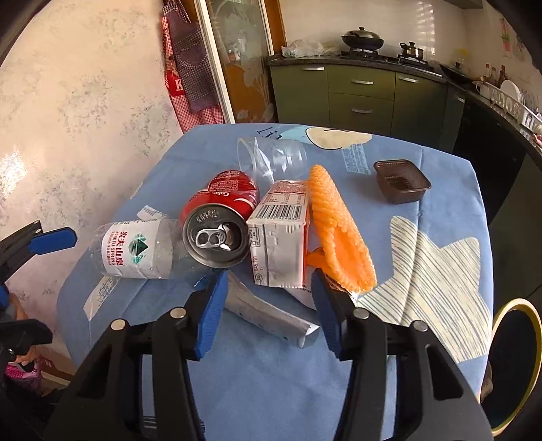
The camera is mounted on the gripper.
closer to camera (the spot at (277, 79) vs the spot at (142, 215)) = the spot at (142, 215)
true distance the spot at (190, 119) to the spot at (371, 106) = 46 inches
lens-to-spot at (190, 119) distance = 40 inches
